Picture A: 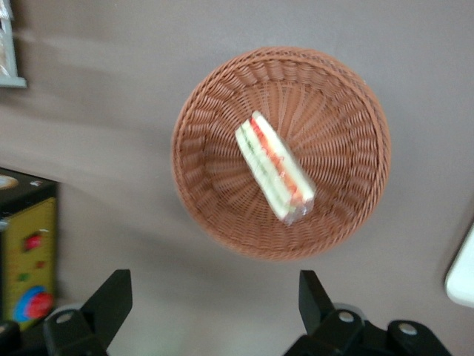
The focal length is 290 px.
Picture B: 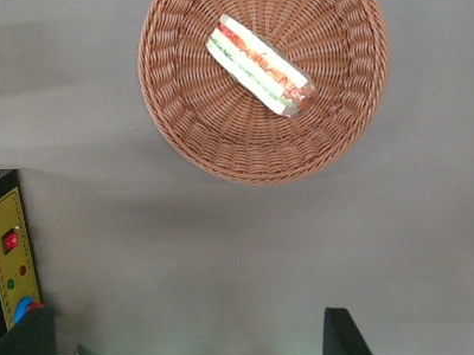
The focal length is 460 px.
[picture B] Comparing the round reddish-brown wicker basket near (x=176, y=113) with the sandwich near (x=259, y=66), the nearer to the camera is the sandwich.
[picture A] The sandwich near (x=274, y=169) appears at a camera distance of 34.6 cm.
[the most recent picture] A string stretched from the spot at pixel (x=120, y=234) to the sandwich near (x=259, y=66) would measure 33.0 cm.
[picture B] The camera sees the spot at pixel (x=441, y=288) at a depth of 68.7 cm.
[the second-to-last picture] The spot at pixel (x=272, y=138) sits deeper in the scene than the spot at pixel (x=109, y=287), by 23.6 cm.
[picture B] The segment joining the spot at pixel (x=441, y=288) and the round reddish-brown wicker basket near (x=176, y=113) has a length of 46.3 cm.
